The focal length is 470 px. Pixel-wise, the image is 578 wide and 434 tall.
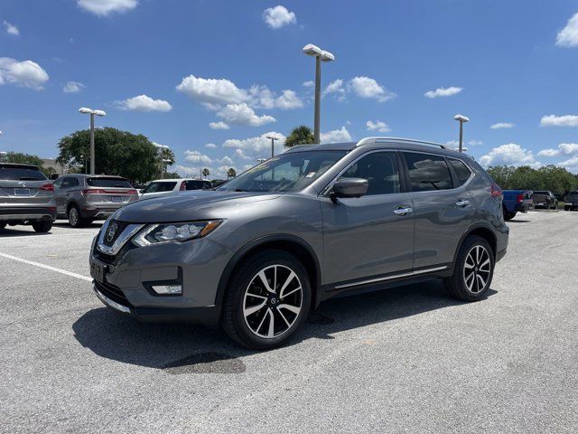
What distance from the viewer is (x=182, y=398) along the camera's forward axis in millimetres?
2904

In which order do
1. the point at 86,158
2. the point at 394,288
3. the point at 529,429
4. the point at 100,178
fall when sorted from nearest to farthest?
1. the point at 529,429
2. the point at 394,288
3. the point at 100,178
4. the point at 86,158

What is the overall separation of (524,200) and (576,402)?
2067 cm

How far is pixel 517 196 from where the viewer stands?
21312 mm

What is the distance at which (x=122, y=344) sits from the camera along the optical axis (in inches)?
148

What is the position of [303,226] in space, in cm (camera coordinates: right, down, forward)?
(12, 8, 382)

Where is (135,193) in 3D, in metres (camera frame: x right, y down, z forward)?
(-4.68, -0.73, 14.35)

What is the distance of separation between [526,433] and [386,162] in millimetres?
2788

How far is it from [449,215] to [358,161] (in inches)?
53.1

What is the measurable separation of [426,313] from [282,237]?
2174 mm

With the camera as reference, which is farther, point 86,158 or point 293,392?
point 86,158

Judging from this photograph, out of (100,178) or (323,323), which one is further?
(100,178)

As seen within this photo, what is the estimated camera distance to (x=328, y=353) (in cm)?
370

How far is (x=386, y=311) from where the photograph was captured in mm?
4992

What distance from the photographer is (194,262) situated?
3.34 meters

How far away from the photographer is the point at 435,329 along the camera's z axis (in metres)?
4.40

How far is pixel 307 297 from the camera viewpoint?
3891 mm

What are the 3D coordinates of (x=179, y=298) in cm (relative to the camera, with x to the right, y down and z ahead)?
(-79, 59, 338)

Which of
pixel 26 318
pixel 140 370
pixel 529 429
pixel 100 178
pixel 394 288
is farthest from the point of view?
pixel 100 178

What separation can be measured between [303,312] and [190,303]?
3.27 ft

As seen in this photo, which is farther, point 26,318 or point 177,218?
point 26,318

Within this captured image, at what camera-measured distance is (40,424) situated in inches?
101

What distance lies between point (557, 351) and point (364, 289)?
1652 mm
